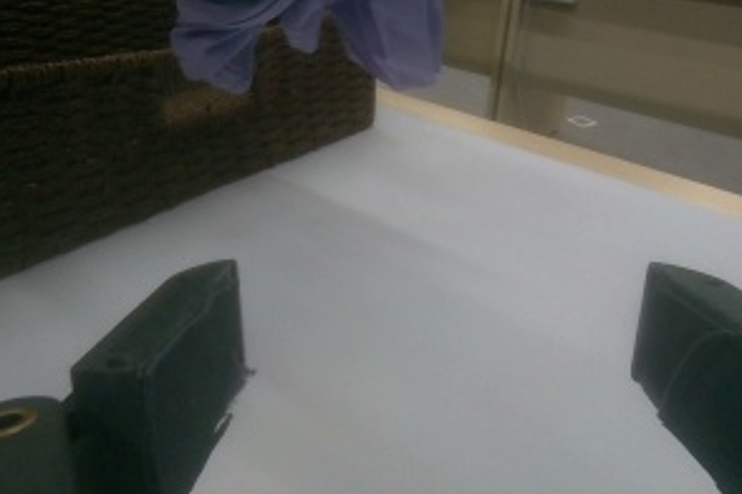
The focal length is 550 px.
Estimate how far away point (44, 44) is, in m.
0.53
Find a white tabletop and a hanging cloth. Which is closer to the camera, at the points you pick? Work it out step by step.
White tabletop: pixel (460, 293), depth: about 34.2 cm
Hanging cloth: pixel (309, 11), depth: about 27.6 cm
Depths: 27.6 < 34.2
Closer: hanging cloth
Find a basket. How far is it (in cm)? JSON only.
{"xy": [44, 142], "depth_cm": 32.8}
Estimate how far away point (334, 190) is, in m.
0.45
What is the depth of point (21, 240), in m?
0.34
